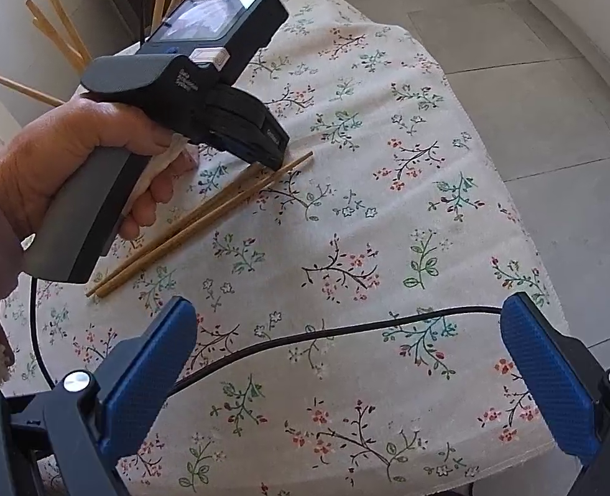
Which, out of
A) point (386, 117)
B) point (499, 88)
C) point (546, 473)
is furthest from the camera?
point (499, 88)

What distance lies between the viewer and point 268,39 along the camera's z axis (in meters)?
0.218

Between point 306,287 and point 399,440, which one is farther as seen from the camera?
point 306,287

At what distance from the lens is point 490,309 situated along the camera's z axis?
0.230m

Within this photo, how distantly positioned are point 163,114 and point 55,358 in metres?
0.278

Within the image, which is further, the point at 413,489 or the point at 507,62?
the point at 507,62

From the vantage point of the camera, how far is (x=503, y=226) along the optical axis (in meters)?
0.254

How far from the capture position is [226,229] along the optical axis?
32.0 centimetres

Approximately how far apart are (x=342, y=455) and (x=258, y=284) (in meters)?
0.139

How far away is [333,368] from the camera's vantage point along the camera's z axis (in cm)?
24.4

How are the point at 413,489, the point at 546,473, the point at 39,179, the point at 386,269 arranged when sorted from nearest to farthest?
the point at 39,179 < the point at 413,489 < the point at 386,269 < the point at 546,473

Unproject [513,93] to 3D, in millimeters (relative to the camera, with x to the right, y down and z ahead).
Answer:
(415, -303, 638)

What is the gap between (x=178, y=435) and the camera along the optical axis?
0.247m

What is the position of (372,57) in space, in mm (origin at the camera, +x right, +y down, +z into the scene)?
(72, -209, 382)

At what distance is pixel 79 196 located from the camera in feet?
0.538

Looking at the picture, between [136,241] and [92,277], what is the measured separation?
0.061 meters

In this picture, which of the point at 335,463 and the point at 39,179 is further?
the point at 335,463

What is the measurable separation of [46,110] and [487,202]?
0.934 metres

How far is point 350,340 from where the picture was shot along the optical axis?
25.0 centimetres

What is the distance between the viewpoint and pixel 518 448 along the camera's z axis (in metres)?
0.187

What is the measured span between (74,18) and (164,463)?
3.591 feet

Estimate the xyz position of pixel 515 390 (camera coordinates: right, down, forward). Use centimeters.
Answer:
(12.6, 9.4, 20.2)

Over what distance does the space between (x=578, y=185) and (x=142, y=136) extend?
0.634 metres
